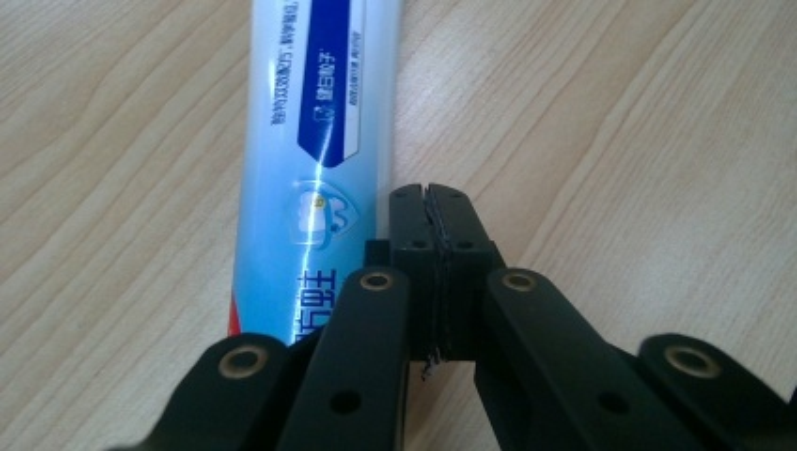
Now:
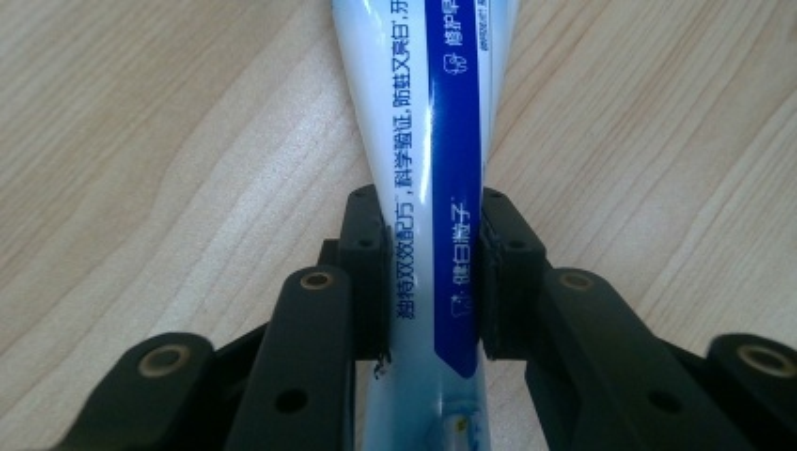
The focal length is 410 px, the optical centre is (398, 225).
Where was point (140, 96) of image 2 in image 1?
[85, 24]
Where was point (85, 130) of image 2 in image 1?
[32, 50]
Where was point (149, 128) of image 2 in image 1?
[90, 49]
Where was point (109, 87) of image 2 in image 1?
[60, 17]
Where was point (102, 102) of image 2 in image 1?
[51, 28]
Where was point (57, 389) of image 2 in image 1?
out of view
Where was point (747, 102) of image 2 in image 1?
[639, 26]
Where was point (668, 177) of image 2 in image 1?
[571, 87]
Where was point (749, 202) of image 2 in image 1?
[654, 108]
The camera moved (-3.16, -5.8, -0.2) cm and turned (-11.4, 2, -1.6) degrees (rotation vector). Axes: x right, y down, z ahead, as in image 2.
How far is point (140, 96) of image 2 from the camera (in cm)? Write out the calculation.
Same point in image 1: (85, 24)
Lens distortion: small
With the camera's turn undone = (85, 24) rotated by (11.4, -2, 1.6) degrees = (24, -109)
Parallax in y = -109 - 96 = -205 px
Pixels from centre = -109 - 225 = -334 px
Depth = (focal length · move down - pixels from centre · move ahead) / parallax = (410 · (-5.8) - (-334) · (-0.2)) / (-205) = (-2378 - 66.8) / (-205) = -2444.8 / (-205) = 11.9 cm
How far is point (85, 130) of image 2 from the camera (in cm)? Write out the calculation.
Same point in image 1: (32, 50)
Lens distortion: small
With the camera's turn undone = (32, 50) rotated by (11.4, -2, 1.6) degrees = (-35, -78)
Parallax in y = -78 - 130 = -208 px
Pixels from centre = -78 - 225 = -303 px
Depth = (focal length · move down - pixels from centre · move ahead) / parallax = (410 · (-5.8) - (-303) · (-0.2)) / (-208) = (-2378 - 60.6) / (-208) = -2438.6 / (-208) = 11.7 cm
